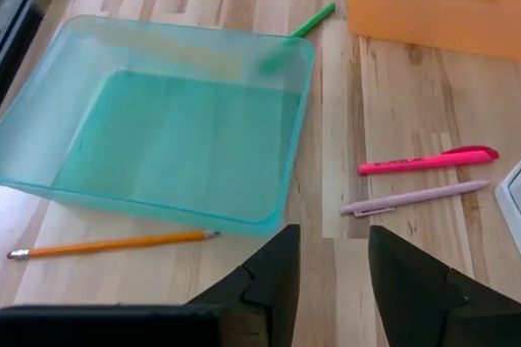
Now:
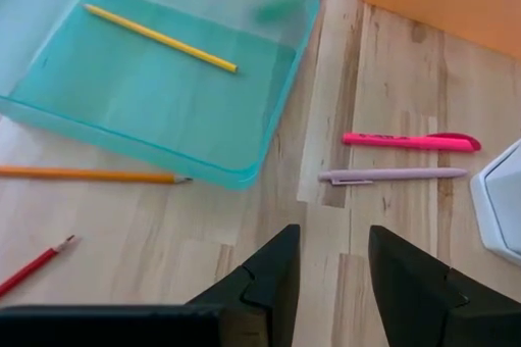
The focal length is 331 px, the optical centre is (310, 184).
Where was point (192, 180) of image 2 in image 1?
[220, 233]
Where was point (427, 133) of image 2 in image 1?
[442, 150]
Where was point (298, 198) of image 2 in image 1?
[323, 235]
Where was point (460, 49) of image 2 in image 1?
[460, 62]
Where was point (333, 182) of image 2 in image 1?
[356, 214]
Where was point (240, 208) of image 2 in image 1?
hidden
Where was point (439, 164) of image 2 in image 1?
[460, 180]
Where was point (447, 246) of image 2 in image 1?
[482, 260]
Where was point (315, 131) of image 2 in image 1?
[330, 167]
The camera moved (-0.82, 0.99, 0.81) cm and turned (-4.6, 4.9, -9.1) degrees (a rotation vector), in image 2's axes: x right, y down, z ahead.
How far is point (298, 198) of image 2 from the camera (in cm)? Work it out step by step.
In image 1: (323, 235)
Lens distortion: small
Corrected for the turn = (323, 235) rotated by (4.6, -4.9, 9.1) degrees = (289, 207)
Disparity in x = 289 - 298 = -9 px, too small to triangulate
Depth by eye ~ 29.7 cm
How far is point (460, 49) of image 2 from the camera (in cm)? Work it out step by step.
In image 1: (460, 62)
Lens distortion: small
Corrected for the turn = (460, 62) rotated by (4.6, -4.9, 9.1) degrees = (450, 59)
Disparity in x = 450 - 460 = -10 px
Pixels from centre = 450 - 310 = 140 px
Depth = (focal length * move right - pixels from centre * move ahead) / disparity = (331 * (-0.82) - 140 * 0.81) / (-10) = (-271.42 - 113.4) / (-10) = -384.82 / (-10) = 38.5 cm
